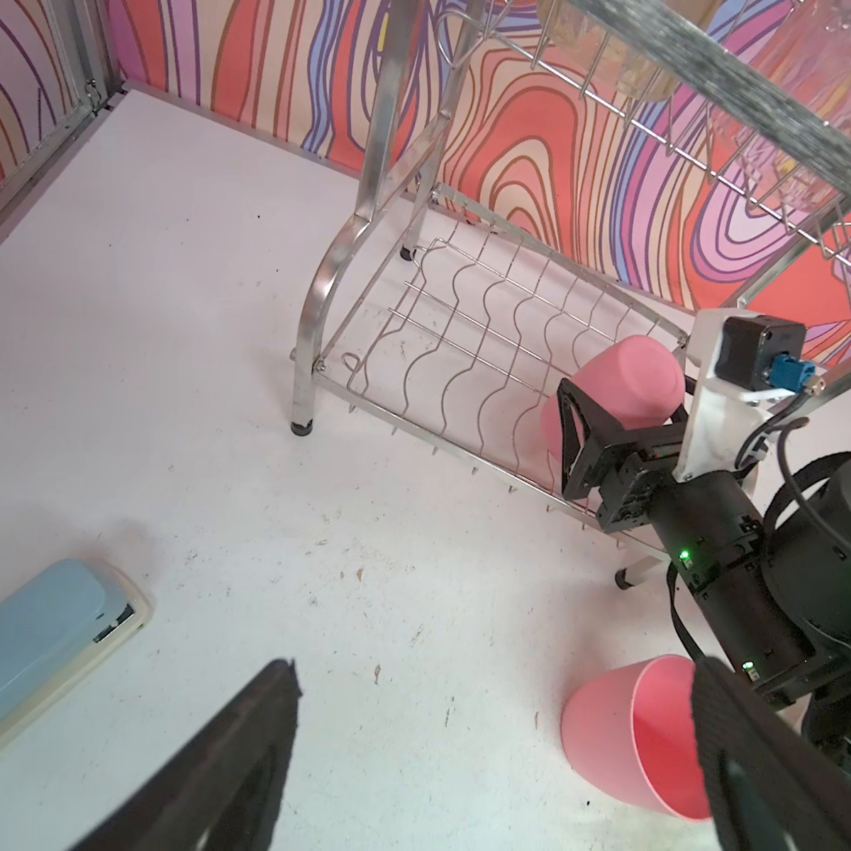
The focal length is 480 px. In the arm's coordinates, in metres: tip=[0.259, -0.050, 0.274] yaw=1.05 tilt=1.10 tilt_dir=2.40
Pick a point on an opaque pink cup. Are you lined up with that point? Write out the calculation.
Opaque pink cup: pixel (630, 376)
Going straight down, the gripper lands at: (320, 738)
Gap right in the picture ≈ 0.151 m
Gap up in the picture ≈ 0.196 m
Picture right, in the arm's axes = (cos(yaw), sin(yaw)) = (cos(1.05), sin(1.05)) = (0.498, 0.867)
Picture up, in the arm's axes = (-sin(yaw), cos(yaw)) = (-0.867, 0.498)
Move = gap right * picture right + gap up * picture up = 0.151 * (0.498, 0.867) + 0.196 * (-0.867, 0.498) = (-0.095, 0.229) m
New position = tip + move = (0.259, -0.050) + (-0.095, 0.229) = (0.164, 0.179) m
Length of the move = sqrt((-0.095)^2 + 0.229^2) = 0.248 m
Lined up (within 0.02 m)? 0.248 >= 0.02, so no
